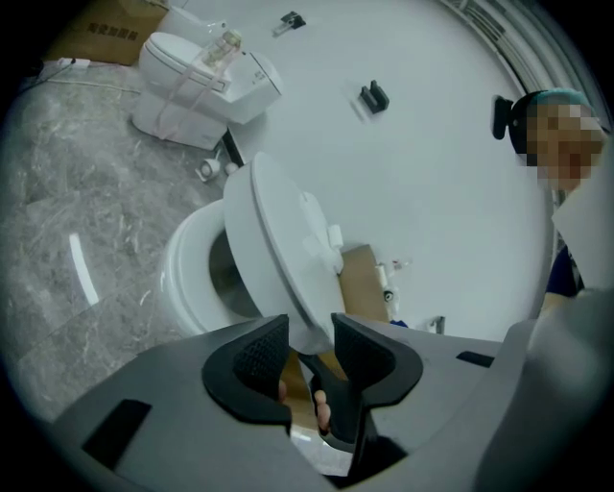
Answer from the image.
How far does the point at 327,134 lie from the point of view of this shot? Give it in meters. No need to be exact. It's 0.76 meters away.
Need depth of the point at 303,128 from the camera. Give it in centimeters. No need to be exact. About 78 centimeters from the camera.
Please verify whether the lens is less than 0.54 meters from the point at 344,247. No.
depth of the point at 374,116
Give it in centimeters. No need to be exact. Roughly 65 centimeters from the viewpoint.
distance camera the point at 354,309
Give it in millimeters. 418 millimeters from the camera.
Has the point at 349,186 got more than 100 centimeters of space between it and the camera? No.
